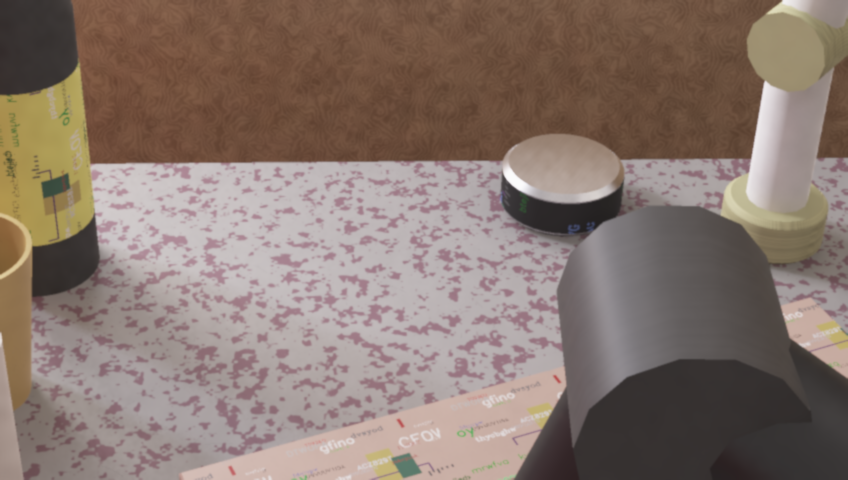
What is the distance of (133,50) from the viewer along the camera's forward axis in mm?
1330

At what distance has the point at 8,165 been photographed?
100.6 centimetres

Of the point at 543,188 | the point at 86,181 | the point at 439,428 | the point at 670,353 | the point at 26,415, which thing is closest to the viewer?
the point at 670,353

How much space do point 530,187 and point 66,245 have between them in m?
0.31

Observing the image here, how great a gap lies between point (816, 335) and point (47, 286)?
1.703ft

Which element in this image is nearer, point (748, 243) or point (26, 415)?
point (748, 243)

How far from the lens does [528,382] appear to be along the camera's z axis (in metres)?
0.73

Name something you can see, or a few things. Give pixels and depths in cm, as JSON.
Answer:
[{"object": "can", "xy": [561, 184], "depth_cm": 112.4}]

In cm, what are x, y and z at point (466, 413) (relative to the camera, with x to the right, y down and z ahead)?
(1.8, 7.4, 71.0)

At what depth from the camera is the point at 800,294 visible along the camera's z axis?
3.572ft

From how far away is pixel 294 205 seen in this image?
1.16 meters

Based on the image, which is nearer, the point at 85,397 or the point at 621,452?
the point at 621,452

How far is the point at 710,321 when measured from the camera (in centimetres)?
38.6

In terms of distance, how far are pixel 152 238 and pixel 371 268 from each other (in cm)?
15.2

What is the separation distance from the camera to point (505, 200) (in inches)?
45.13

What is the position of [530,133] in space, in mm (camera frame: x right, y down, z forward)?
(90, -90, 1397)

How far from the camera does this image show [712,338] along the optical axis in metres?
0.38
